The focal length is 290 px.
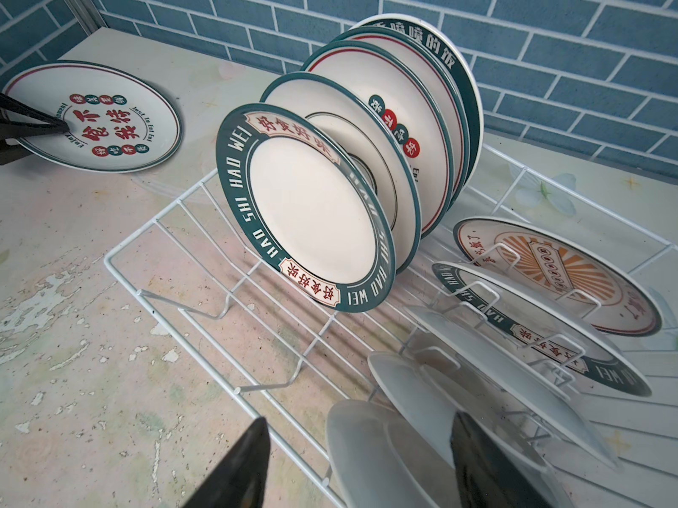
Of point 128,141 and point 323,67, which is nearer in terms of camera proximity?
point 323,67

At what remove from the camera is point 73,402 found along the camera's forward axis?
0.315 m

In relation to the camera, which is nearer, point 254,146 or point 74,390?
point 254,146

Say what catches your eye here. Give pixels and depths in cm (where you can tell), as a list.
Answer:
- rack (165, 214)
- upright green-rimmed plate (309, 206): 27.6 cm
- white plate (367, 453)

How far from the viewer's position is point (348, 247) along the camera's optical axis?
0.893ft

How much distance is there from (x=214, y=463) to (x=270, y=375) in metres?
0.090

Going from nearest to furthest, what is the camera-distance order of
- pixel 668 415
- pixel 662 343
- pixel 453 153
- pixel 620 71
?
1. pixel 453 153
2. pixel 668 415
3. pixel 662 343
4. pixel 620 71

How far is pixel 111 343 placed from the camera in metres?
0.342

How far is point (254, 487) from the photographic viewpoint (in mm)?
79

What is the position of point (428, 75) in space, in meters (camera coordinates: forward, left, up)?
(0.249, -0.079, 0.144)

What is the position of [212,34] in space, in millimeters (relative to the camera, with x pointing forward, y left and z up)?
(597, 243, 403)

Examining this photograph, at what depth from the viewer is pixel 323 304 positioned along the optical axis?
12.96 inches

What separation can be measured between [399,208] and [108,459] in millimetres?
359

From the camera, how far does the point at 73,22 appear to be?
656 millimetres

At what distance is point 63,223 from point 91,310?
0.472ft

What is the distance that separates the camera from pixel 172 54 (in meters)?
0.600

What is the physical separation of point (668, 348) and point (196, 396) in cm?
54.9

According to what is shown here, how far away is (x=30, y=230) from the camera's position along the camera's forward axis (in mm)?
417
